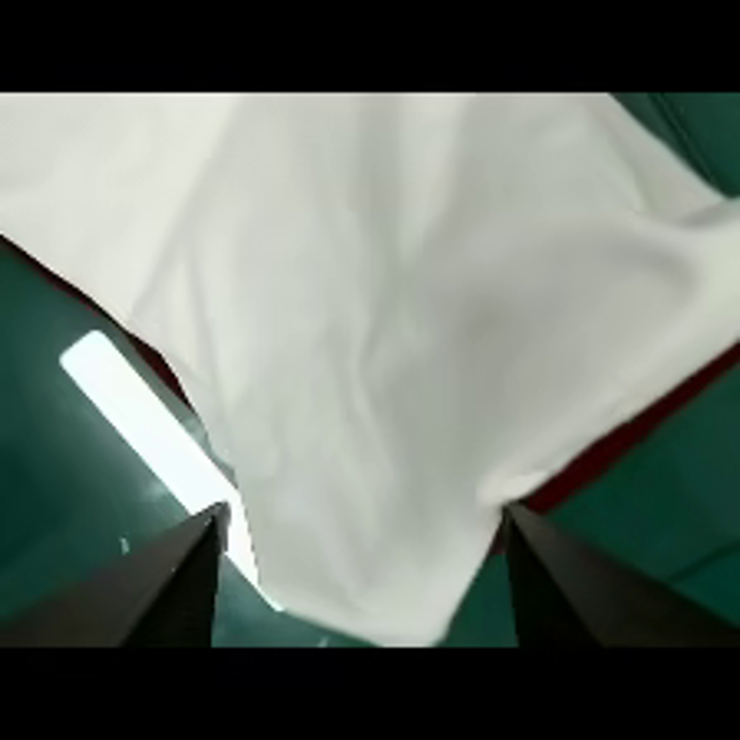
(1) Depth to point (150, 622), please. No need to be exact.
Solution: The depth is 125 mm.
(2) How much distance separates the camera from point (517, 573)? No need to be exact.
Solution: Around 154 mm.
(3) Need depth of point (596, 616) from the camera. No need to be exact.
Solution: It's about 116 mm away.
(4) How far away does point (566, 536) sit from the point where this was shot? No need to be exact.
Solution: Approximately 142 mm.
(5) How far off is point (186, 563) from whoever took this picture? No need to be exact.
Solution: It's 140 mm away.
(6) How far away from the viewer does point (556, 550) sit? No need to be exact.
Solution: Maybe 136 mm.
